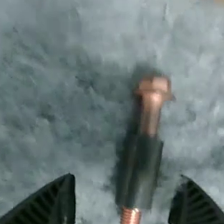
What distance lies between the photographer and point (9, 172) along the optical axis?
6.44 inches

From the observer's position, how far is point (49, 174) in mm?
162

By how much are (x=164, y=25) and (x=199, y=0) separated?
21 mm

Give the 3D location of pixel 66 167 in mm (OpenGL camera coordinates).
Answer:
(-23, -28, -161)

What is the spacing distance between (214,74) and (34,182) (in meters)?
0.104

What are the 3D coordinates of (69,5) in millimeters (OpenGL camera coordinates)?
(-22, 56, -171)

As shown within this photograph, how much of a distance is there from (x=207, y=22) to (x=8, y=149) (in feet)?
0.389

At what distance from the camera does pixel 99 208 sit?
15.7cm

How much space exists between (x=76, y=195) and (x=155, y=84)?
0.219ft

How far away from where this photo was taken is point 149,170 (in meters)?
0.148

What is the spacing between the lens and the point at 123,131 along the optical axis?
0.160 metres

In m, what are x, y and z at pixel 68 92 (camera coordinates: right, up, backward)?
(-0.022, 0.010, -0.165)

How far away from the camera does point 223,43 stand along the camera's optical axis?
160 mm

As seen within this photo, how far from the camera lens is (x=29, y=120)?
6.51 inches

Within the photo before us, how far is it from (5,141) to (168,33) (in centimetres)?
9.9

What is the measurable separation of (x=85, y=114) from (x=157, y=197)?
5.4 cm

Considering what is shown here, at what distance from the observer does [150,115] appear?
0.498 ft

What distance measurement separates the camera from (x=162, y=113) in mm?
159
